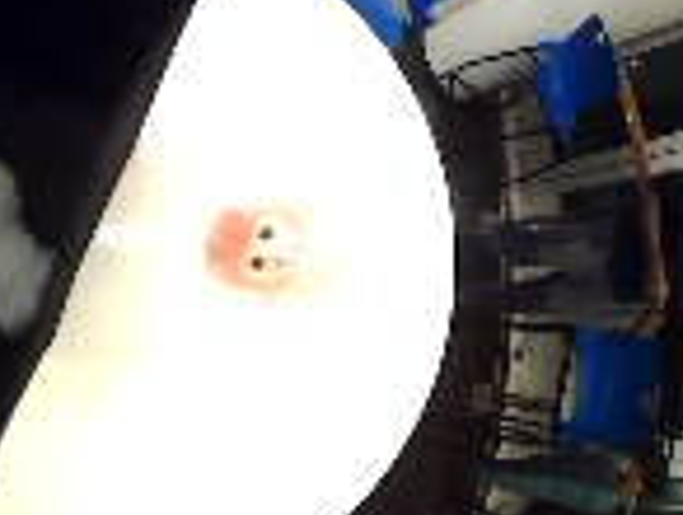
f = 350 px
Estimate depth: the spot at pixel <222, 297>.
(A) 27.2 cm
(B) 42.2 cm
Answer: (B) 42.2 cm
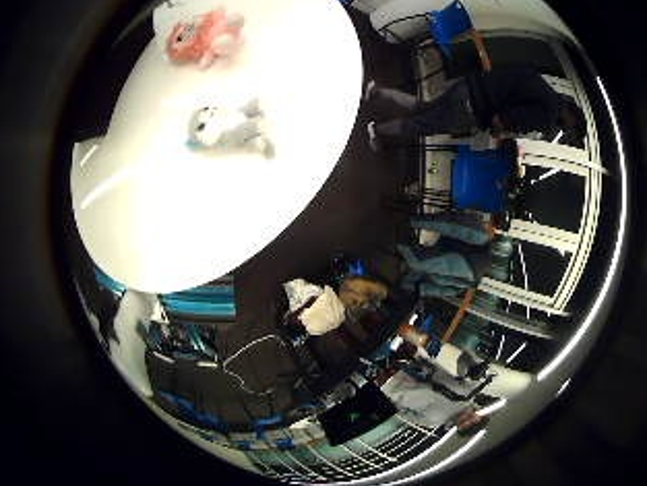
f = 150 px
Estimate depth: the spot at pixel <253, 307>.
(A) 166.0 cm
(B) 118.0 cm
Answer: (B) 118.0 cm
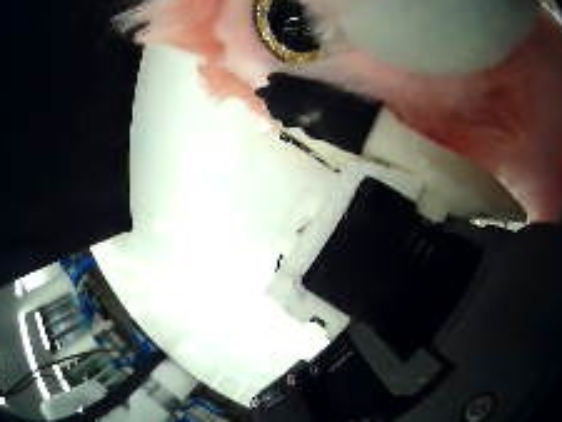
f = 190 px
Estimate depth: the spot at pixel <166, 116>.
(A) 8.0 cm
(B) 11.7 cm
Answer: (B) 11.7 cm
